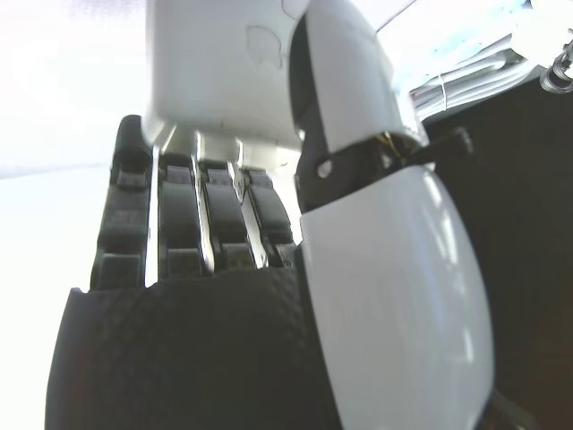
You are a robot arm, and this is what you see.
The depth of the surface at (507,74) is 286 mm.
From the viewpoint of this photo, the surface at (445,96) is 304 mm away.
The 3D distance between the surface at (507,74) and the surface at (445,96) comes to 64 mm.
